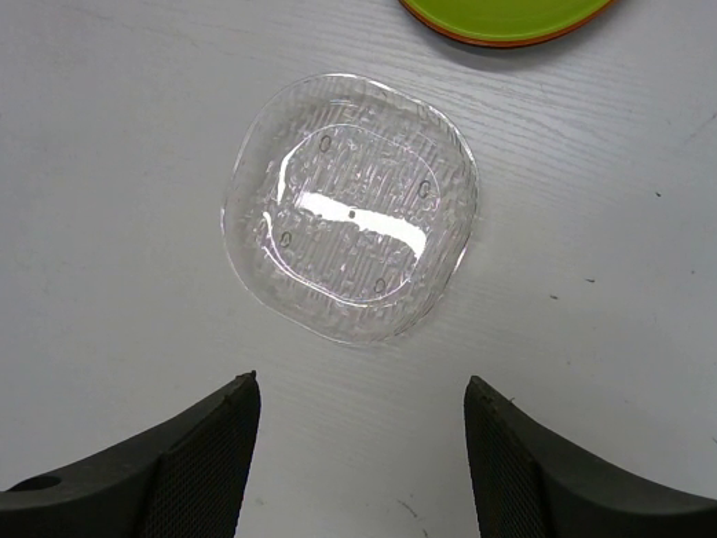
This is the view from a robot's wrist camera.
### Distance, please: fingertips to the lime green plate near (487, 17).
223 mm

